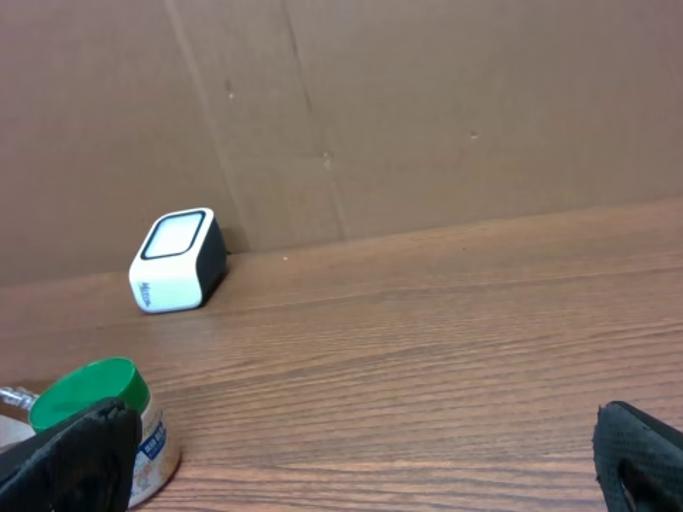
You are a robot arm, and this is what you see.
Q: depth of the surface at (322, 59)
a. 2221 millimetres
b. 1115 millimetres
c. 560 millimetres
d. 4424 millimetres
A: c
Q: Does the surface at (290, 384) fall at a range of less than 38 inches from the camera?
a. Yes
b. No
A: a
